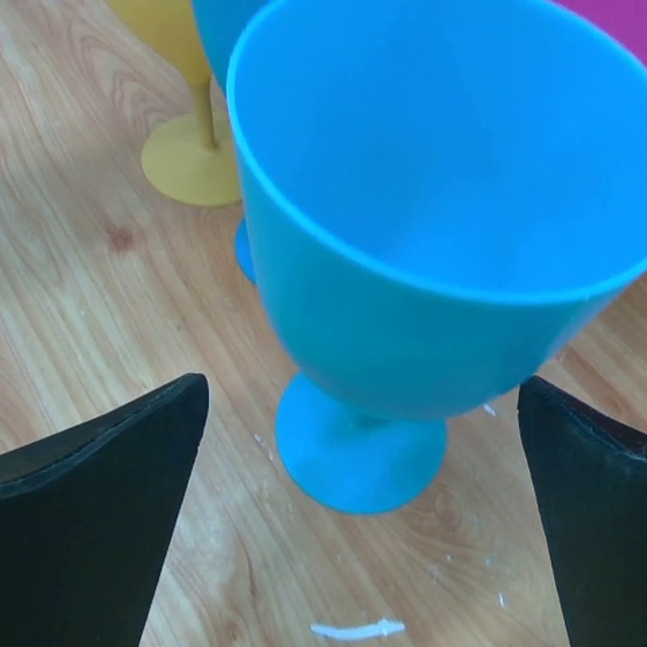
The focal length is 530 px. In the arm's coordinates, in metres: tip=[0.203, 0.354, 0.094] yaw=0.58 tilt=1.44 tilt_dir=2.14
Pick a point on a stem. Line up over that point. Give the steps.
Stem: at (202, 108)
Spot straight below the gripper: (337, 471)
Gap right in the picture ≈ -0.080 m
Gap up in the picture ≈ 0.166 m
Picture right, in the arm's axes = (cos(yaw), sin(yaw)) = (cos(0.58), sin(0.58)) = (0.836, 0.548)
Picture up, in the arm's axes = (-sin(yaw), cos(yaw)) = (-0.548, 0.836)
Move = gap right × picture right + gap up × picture up = -0.080 × (0.836, 0.548) + 0.166 × (-0.548, 0.836) = (-0.158, 0.095) m
Goal = tip + move = (0.203, 0.354) + (-0.158, 0.095) = (0.045, 0.449) m
Distance to move = √((-0.158)² + 0.095²) = 0.184 m
Already lined up (within 0.02 m)? 0.184 ≥ 0.02, so no
